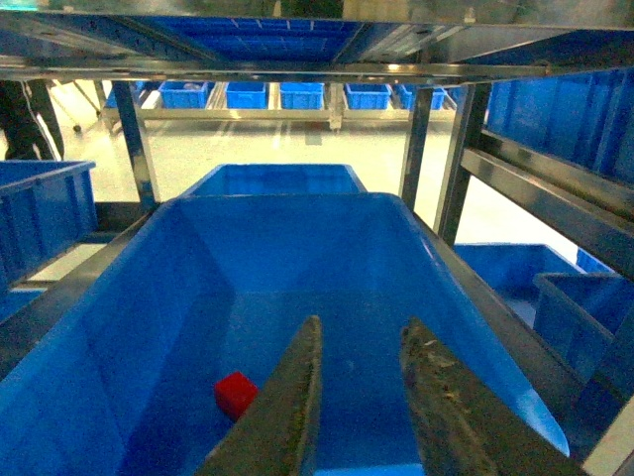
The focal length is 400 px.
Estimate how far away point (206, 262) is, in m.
0.59
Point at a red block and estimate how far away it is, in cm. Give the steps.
Location: (236, 394)
Edges: (220, 408), (249, 379)
Apparent size = √((249 - 220)² + (408 - 379)²) = 41 px
Actual size ≈ 4.2 cm
Depth = focal length × actual size / apparent size = 400 × 4.2 / 41 = 41.0 cm
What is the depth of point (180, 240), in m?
0.54
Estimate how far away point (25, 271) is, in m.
0.75
